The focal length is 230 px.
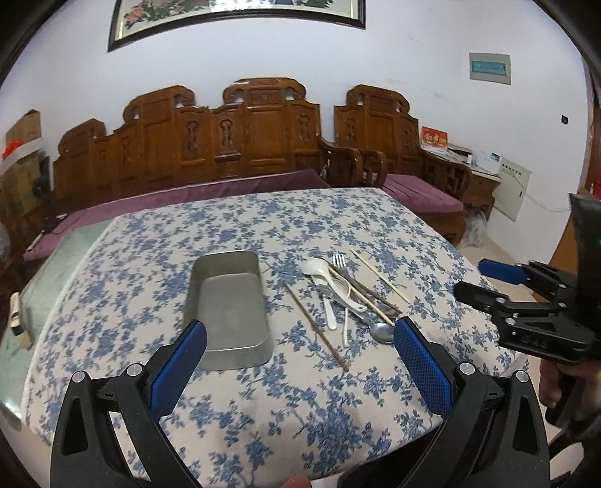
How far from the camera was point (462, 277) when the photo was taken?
0.449m

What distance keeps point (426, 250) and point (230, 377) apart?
530mm

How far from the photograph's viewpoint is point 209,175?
1290mm

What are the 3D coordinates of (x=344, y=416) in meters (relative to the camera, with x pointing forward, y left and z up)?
(0.234, -0.055, -0.201)

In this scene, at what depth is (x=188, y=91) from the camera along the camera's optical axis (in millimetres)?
1047

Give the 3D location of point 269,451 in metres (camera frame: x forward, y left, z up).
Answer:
(0.194, 0.036, -0.228)

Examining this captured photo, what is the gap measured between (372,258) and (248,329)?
310 mm

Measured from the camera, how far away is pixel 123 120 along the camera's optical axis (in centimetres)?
100.3

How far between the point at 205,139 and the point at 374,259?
1261mm

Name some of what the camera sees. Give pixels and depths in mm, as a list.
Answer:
- empty rectangular metal tray [229,311]: 370 mm
- tabletop [262,409]: 241 mm

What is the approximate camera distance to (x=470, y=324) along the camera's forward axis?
1.105ft

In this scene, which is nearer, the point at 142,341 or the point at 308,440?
the point at 308,440

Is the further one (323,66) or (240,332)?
(323,66)

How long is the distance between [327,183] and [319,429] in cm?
122.3

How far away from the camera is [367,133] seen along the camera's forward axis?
1402 mm

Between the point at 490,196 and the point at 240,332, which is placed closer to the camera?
the point at 240,332

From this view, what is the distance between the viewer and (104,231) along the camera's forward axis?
0.590 metres

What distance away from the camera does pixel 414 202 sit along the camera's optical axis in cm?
104.5
